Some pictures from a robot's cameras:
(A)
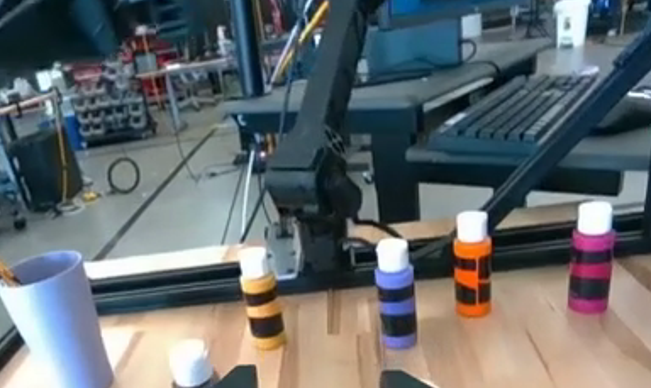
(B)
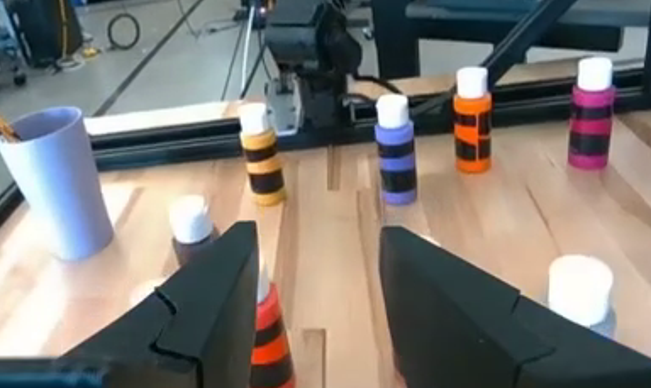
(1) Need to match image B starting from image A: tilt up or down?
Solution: down
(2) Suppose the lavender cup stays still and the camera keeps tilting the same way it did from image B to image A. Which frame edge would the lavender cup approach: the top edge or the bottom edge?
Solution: the bottom edge
